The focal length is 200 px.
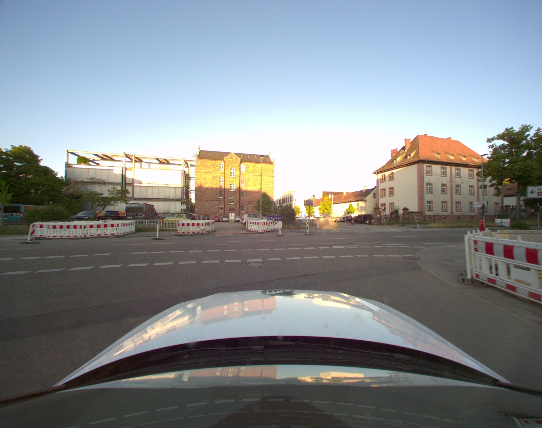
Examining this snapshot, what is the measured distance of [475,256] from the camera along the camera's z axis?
459cm

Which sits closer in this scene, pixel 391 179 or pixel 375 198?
pixel 391 179

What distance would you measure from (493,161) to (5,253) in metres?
41.9

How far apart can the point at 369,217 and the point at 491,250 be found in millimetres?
41376

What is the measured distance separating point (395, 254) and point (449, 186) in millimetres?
42697

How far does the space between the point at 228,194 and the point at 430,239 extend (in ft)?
165

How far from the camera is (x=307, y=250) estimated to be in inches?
334

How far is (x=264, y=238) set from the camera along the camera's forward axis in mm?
14314

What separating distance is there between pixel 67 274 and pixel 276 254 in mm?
5782

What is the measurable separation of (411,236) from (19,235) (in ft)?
99.4

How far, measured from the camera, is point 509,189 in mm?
55512

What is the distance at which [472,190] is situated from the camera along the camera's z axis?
1604 inches

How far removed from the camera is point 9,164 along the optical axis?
39040 mm

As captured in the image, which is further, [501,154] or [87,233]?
[501,154]

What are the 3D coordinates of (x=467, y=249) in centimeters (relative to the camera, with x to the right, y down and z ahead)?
(445, 83, 468)

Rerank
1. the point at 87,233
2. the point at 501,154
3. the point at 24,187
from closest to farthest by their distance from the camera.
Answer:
the point at 87,233, the point at 501,154, the point at 24,187

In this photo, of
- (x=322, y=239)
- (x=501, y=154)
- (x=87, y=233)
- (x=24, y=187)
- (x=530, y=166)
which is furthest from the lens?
(x=24, y=187)

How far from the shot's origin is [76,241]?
530 inches

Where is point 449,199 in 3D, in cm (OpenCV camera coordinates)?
(3346, -243, 3878)

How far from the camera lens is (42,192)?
38.5 meters

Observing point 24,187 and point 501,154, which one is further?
point 24,187

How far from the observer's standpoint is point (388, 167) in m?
44.0

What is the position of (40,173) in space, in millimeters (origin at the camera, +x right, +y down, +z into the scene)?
(-46571, -7694, 40323)
